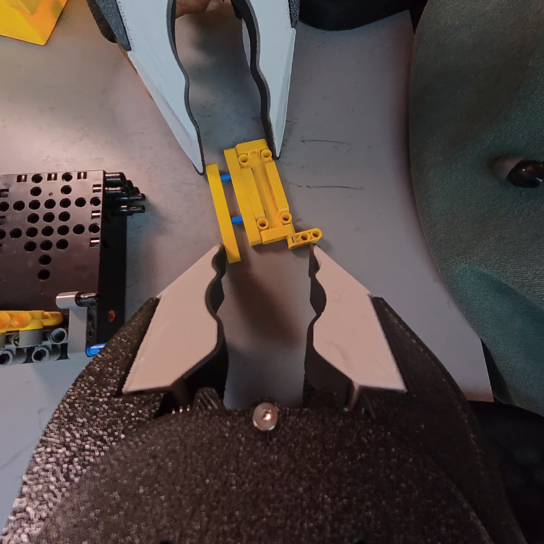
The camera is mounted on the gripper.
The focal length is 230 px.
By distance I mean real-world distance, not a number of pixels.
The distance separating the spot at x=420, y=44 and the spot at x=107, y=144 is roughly 22.5 cm.
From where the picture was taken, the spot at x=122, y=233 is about 14.7 cm away.
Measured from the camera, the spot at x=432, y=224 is 15.2 cm away.
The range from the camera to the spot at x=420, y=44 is 15.3 cm.
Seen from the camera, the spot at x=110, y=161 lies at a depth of 16.0 cm.
